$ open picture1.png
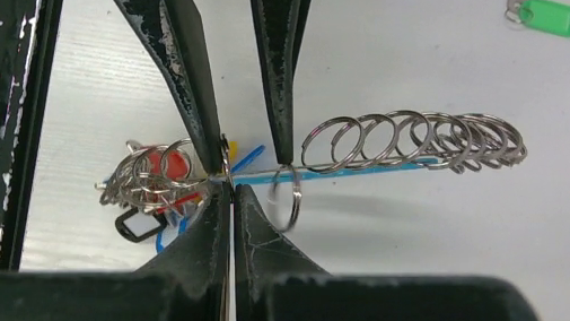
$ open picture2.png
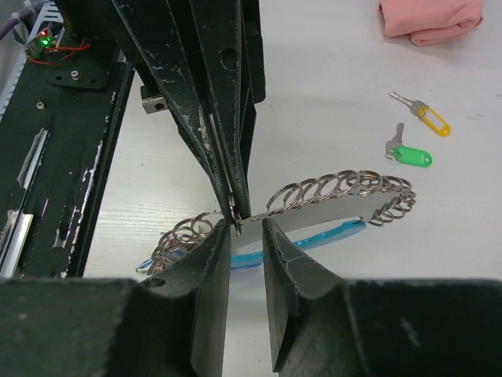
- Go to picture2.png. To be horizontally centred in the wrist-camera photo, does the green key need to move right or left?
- Left
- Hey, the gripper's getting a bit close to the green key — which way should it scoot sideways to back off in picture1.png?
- Left
